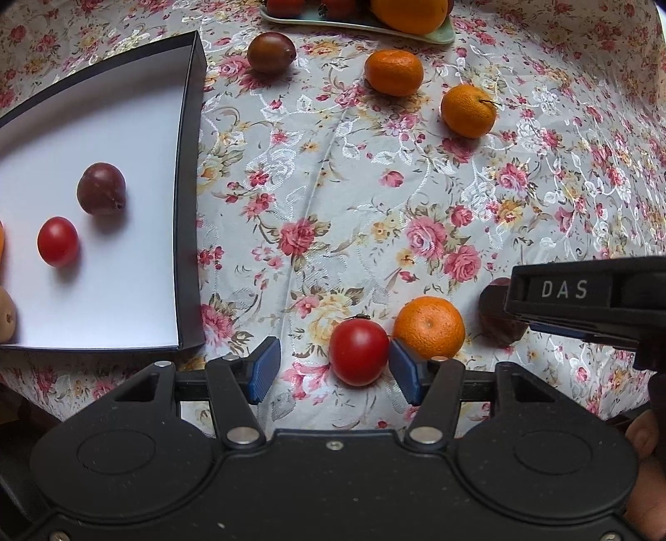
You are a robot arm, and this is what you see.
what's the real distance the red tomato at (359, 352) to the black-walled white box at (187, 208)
12.1 centimeters

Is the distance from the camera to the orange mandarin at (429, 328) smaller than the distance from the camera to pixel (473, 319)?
Yes

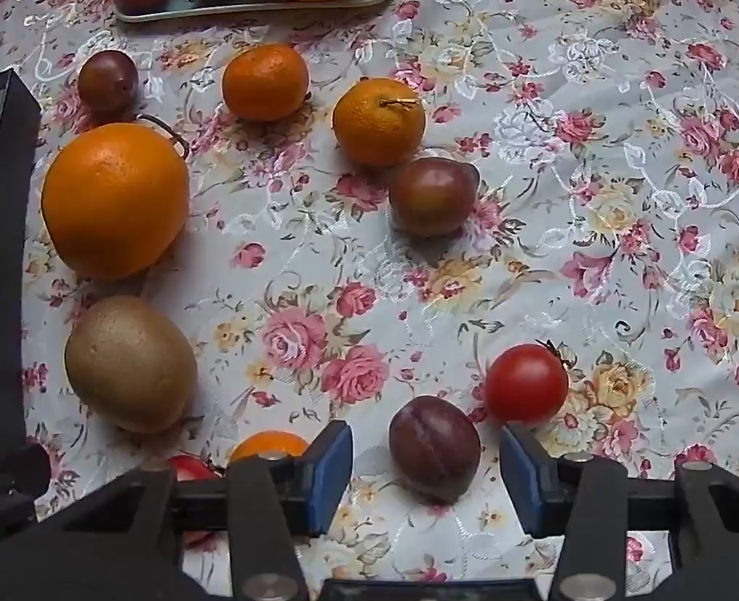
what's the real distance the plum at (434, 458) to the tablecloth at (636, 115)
21.4 centimeters

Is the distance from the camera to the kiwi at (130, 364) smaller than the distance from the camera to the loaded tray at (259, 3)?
Yes

